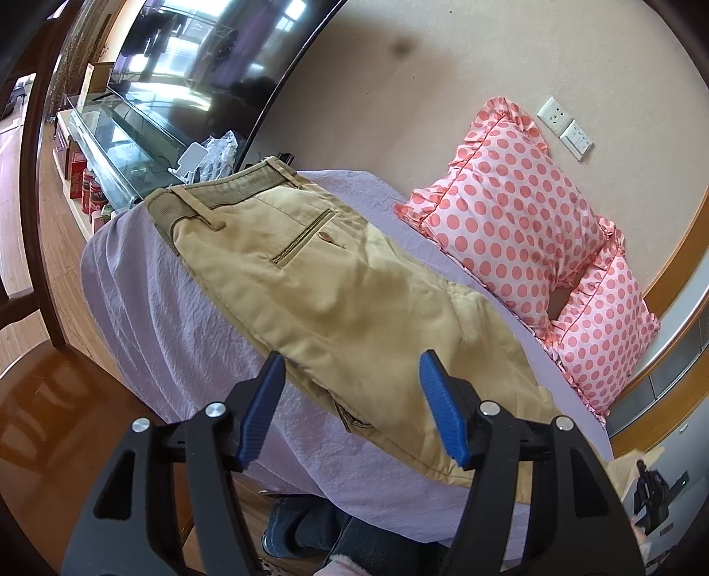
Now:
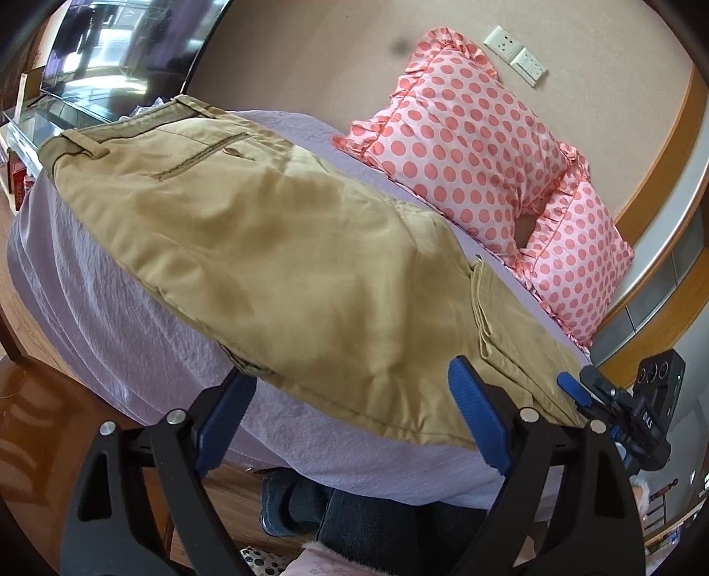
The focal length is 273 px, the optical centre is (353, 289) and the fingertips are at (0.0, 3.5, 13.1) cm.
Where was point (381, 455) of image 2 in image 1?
[409, 491]
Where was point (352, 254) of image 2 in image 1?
[416, 342]
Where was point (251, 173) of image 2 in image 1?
[346, 266]
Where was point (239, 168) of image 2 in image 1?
[336, 258]
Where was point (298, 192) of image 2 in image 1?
[379, 283]
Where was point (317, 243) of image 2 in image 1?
[393, 332]
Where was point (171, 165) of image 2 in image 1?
[280, 248]
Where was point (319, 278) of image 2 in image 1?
[396, 362]
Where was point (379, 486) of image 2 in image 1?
[396, 518]
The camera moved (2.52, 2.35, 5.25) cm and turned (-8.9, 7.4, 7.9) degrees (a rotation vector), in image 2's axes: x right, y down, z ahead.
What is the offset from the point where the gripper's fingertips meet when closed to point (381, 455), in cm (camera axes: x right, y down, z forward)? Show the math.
In image 1: (409, 491)
Lens distortion: too large to triangulate
Depth ~ 17.2 cm
Right of the camera ~ 2.0 cm
Down from the camera ~ 12.2 cm
From the fingertips = (right, down, depth) - fingertips = (2.0, 12.2, 17.2) - (0.0, 3.5, 13.1) = (2.0, 8.7, 4.1) cm
If I closed now, would that point be between the fingertips? no
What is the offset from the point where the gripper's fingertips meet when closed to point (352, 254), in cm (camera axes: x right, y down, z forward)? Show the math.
In image 1: (416, 342)
Lens distortion: too large to triangulate
Depth ~ 15.7 cm
Right of the camera = (x - centre x) * depth / focal length = (352 - 353) * 15.7 / 273 = -0.1 cm
Down from the camera = (y - centre y) * depth / focal length = (254 - 289) * 15.7 / 273 = -2.0 cm
From the fingertips = (right, down, depth) - fingertips = (-0.1, -2.0, 15.7) - (0.0, 3.5, 13.1) = (-0.1, -5.5, 2.6) cm
If I closed now, would that point be between the fingertips? no
